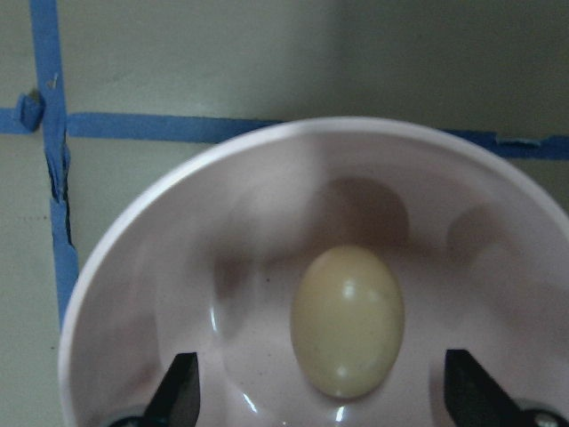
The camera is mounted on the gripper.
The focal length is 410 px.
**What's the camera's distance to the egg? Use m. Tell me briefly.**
0.145 m.

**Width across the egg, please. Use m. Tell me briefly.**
0.041 m

